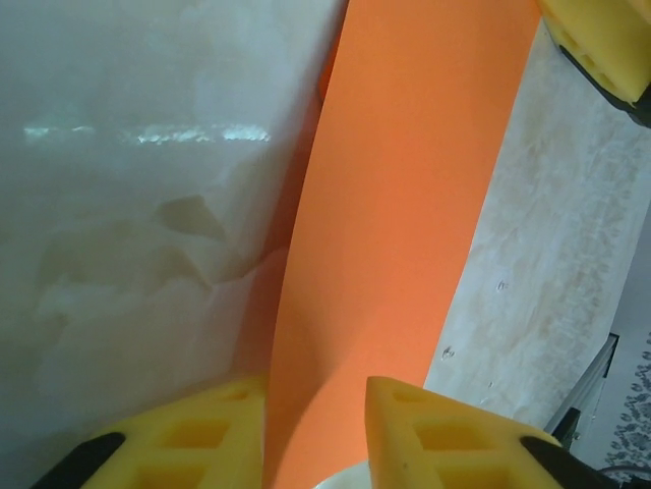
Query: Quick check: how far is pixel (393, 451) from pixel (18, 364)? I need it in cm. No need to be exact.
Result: Just about 6 centimetres.
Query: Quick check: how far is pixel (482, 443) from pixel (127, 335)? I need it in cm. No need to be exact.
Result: Just about 7 centimetres.
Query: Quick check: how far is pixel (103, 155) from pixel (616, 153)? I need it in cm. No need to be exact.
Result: Just about 36 centimetres.
